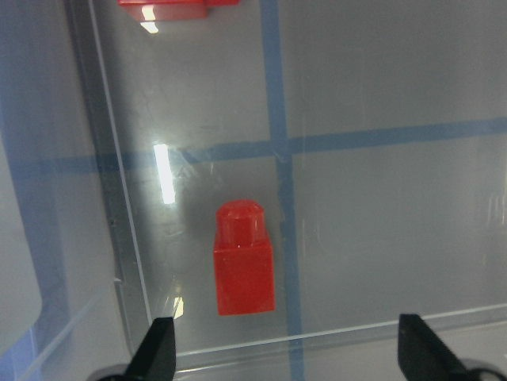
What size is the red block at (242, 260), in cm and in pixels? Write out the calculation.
True span ≈ 6.1 cm
Opposite edges: (239, 200), (246, 312)
Span in pixels = √((246 - 239)² + (312 - 200)²) = 112 px
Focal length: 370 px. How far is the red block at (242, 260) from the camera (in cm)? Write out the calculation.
Distance from the camera = focal length × true span / span in pixels = 370 × 6.1 / 112 = 20.2 cm
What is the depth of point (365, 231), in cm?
23.2
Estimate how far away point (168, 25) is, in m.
0.196
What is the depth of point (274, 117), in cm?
21.2
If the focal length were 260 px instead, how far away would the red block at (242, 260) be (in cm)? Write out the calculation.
Distance from the camera = focal length × true span / span in pixels = 260 × 6.1 / 112 = 14.2 cm
